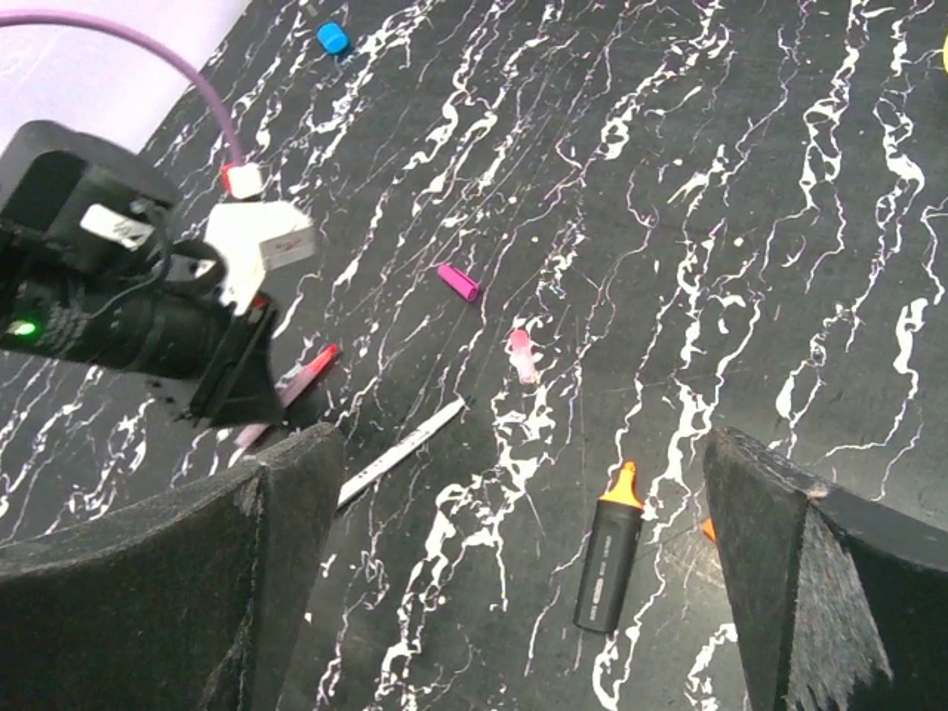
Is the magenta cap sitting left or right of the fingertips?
left
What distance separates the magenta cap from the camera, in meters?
0.495 m
